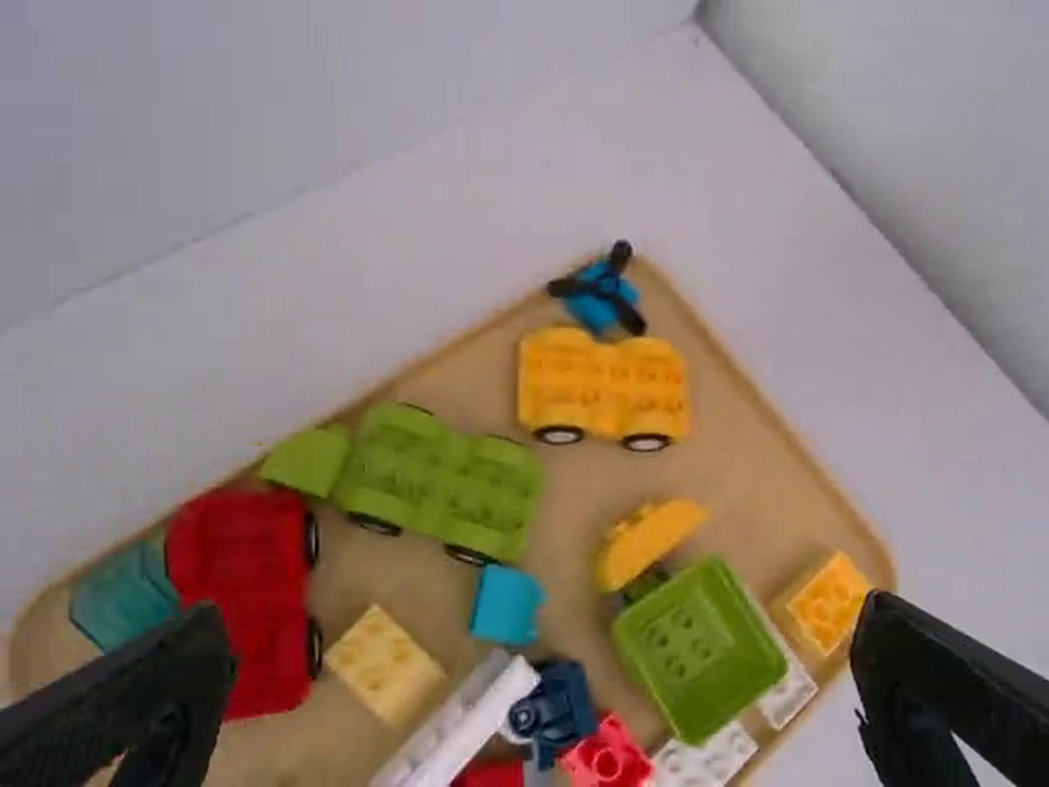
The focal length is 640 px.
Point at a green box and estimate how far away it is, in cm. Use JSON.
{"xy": [700, 651], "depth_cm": 31.2}
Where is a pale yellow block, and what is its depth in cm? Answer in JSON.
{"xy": [385, 663], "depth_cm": 28.4}
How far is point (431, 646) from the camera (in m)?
0.309
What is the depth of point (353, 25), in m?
0.299
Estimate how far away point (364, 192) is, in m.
0.386
